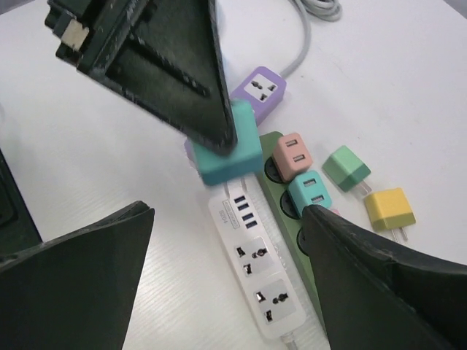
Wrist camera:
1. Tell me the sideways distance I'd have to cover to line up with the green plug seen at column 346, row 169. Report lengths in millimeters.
Roughly 133 millimeters right.
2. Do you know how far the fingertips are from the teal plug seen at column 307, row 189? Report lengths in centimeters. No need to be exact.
About 15 centimeters from the teal plug seen at column 307, row 189.
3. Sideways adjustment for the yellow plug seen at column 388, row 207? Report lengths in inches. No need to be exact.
7 inches right to line up with the yellow plug seen at column 388, row 207.
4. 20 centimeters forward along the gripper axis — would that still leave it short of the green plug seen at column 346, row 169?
no
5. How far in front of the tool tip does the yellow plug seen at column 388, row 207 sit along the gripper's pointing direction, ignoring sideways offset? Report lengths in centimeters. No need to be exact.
10 centimeters from the fingertips.
